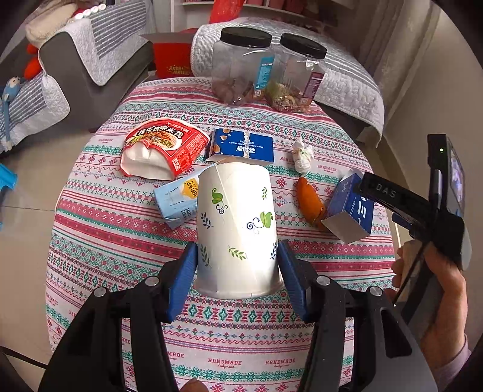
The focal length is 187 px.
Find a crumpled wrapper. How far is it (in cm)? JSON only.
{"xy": [303, 155], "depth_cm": 28.2}
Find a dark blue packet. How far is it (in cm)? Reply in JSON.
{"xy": [242, 146], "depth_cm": 28.1}
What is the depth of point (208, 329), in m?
0.182
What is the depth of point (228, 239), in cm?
9.9
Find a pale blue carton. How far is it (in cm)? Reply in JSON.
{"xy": [179, 201], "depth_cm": 20.9}
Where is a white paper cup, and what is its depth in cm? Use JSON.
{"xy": [236, 232], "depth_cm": 10.0}
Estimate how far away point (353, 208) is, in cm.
20.8
